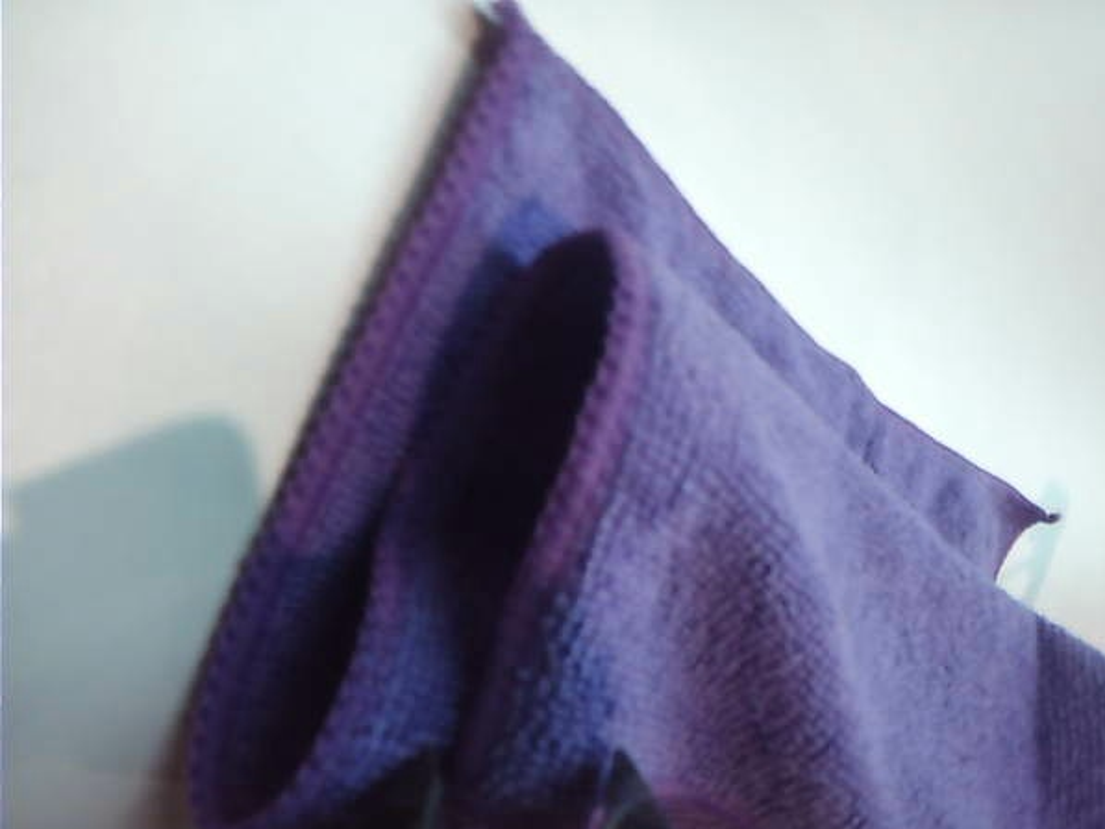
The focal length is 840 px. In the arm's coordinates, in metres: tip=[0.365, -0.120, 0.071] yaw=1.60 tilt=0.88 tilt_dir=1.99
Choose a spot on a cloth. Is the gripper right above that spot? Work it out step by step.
Cloth: pixel (589, 517)
Where the gripper would land: (482, 755)
Error right in the image ≈ 0.014 m
Error up in the image ≈ 0.028 m
Image right, in the arm's axes = (cos(yaw), sin(yaw)) = (cos(1.60), sin(1.60)) = (-0.029, 1.000)
Image up, in the arm's axes = (-sin(yaw), cos(yaw)) = (-1.000, -0.029)
Move = error right · image right + error up · image up = 0.014 · (-0.029, 1.000) + 0.028 · (-1.000, -0.029) = (-0.028, 0.013) m
Target = tip + move = (0.365, -0.120) + (-0.028, 0.013) = (0.337, -0.107) m
Distance to move = √((-0.028)² + 0.013²) = 0.031 m
Lined up (within 0.02 m)? 0.031 ≥ 0.02, so no
